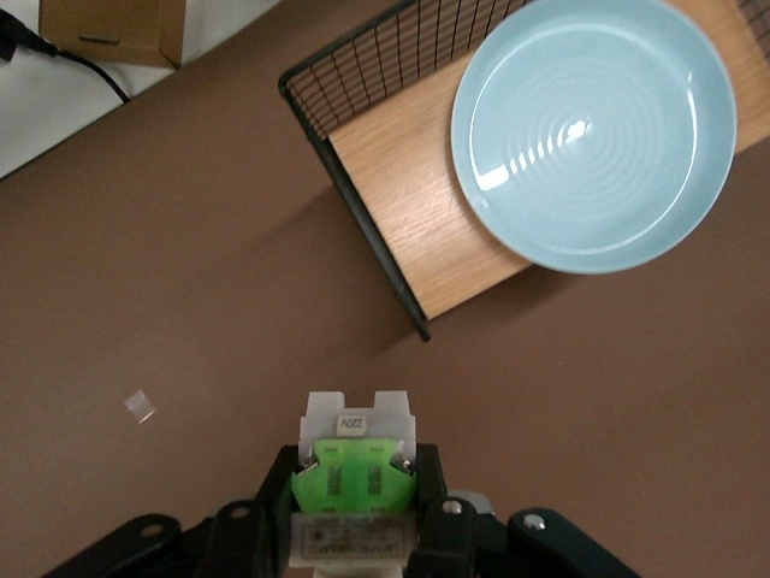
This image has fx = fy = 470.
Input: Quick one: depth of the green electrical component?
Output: The green electrical component appears at a camera distance of 14 cm.
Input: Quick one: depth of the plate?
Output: The plate appears at a camera distance of 32 cm.
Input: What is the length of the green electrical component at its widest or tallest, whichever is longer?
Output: The maximum extent of the green electrical component is roughly 4 cm.
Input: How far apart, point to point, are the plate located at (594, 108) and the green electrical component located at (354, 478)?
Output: Measured point to point, the plate located at (594, 108) and the green electrical component located at (354, 478) are 30 cm apart.
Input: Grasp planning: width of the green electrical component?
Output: The green electrical component measures 2 cm across.
